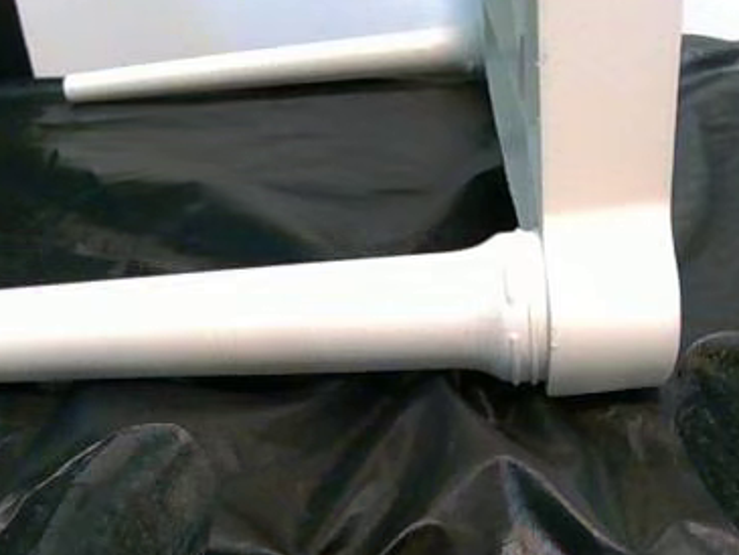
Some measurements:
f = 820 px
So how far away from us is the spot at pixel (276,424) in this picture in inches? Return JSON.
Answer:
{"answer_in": 9.3}
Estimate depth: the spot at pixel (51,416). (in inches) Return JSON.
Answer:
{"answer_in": 9.9}
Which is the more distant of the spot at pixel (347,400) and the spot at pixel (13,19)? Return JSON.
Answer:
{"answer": "spot at pixel (13,19)"}
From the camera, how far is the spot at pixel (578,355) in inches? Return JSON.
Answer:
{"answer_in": 8.8}
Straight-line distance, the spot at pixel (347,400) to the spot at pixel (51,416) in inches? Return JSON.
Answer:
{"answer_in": 3.7}
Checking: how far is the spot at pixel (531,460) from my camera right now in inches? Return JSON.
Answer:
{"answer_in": 8.2}
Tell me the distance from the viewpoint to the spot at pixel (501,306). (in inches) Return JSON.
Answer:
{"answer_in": 9.0}
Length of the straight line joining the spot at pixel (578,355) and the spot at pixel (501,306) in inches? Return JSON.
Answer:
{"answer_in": 1.0}
